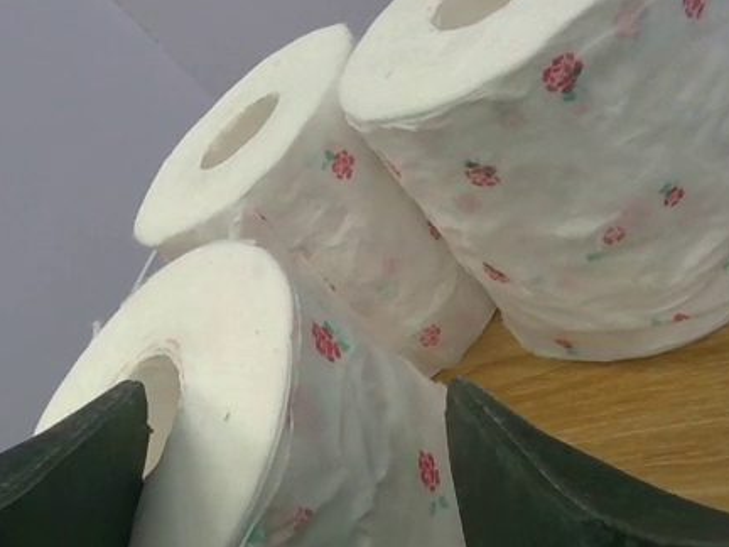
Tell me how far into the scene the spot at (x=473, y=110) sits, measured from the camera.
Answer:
Approximately 162 millimetres.
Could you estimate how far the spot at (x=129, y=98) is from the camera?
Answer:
Approximately 663 millimetres.
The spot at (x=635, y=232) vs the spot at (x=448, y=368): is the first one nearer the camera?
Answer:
Yes.
